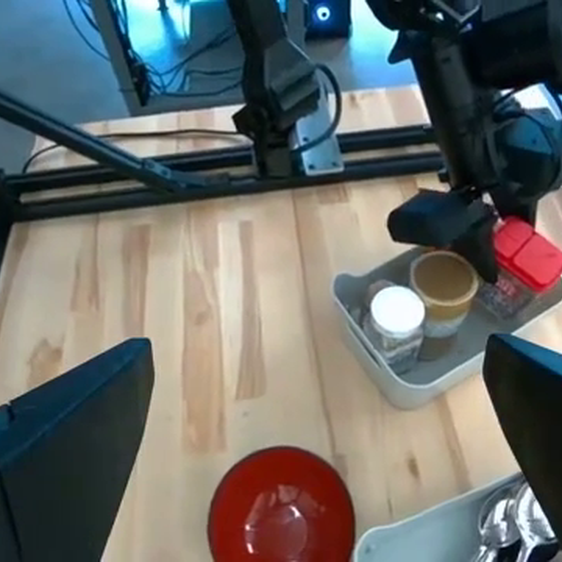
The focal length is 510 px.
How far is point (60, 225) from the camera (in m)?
0.67
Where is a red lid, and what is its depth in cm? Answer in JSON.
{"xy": [537, 263], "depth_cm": 43.1}
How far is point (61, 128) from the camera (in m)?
0.56
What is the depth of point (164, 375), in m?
0.54
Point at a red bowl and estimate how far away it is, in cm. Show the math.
Location: (280, 508)
Opposite edges: (211, 504), (352, 504)
Size in pixels = 352 - 211 = 141 px
True size: about 11.0 cm
Depth = focal length * true size / size in pixels = 510 * 11.0 / 141 = 39.8 cm
